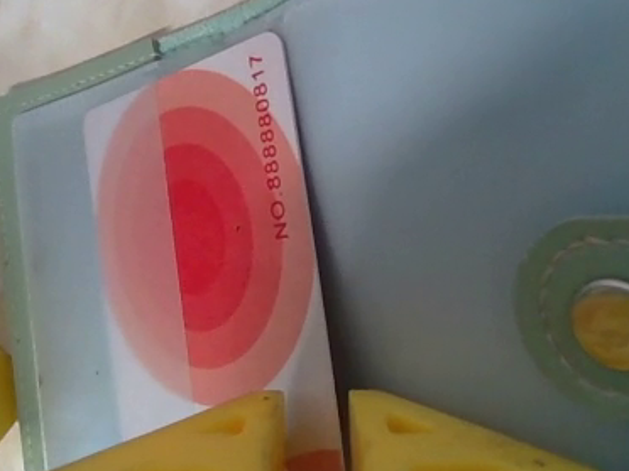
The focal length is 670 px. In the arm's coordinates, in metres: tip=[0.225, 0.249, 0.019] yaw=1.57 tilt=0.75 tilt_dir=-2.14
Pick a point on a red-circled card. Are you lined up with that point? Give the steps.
Red-circled card: at (215, 316)
Going straight down, the gripper lands at: (319, 423)
Error right in the picture ≈ -0.020 m
Error up in the picture ≈ 0.012 m
Picture right, in the arm's axes = (cos(yaw), sin(yaw)) = (cos(1.57), sin(1.57)) = (0.001, 1.000)
Picture up, in the arm's axes = (-sin(yaw), cos(yaw)) = (-1.000, 0.001)
Move = error right × picture right + error up × picture up = -0.020 × (0.001, 1.000) + 0.012 × (-1.000, 0.001) = (-0.012, -0.020) m
Goal = tip + move = (0.225, 0.249) + (-0.012, -0.020) = (0.213, 0.229) m
Length of the move = √((-0.012)² + (-0.020)²) = 0.023 m
Lined up (within 0.02 m)? 0.023 ≥ 0.02, so no
